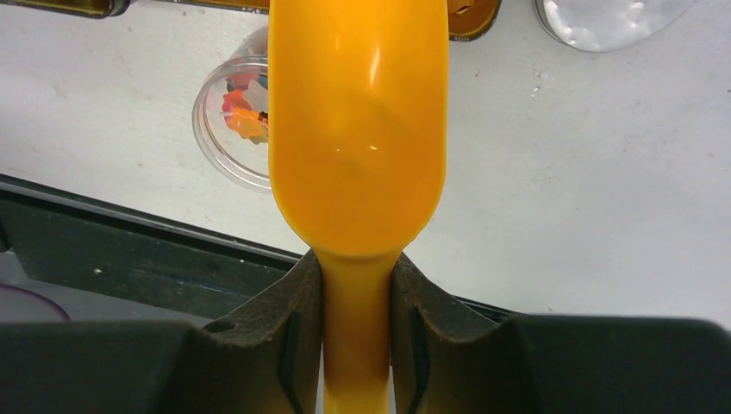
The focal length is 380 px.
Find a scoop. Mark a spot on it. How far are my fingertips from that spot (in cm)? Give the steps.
Where the fingertips would meet: pixel (355, 252), depth ~ 14.9 cm
Scoop: pixel (359, 62), depth ~ 11.2 cm
Forward = object depth - fingertip depth = 11.2 - 14.9 = -3.7 cm
Right of the fingertips ~ 0.2 cm
Down from the fingertips ~ -6.1 cm
Total distance = sqrt(forward**2 + right**2 + down**2) = sqrt((-3.7)**2 + 0.2**2 + (-6.1)**2) = 7.1 cm
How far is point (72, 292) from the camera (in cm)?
44.8
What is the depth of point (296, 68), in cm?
11.5
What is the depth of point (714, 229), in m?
0.310
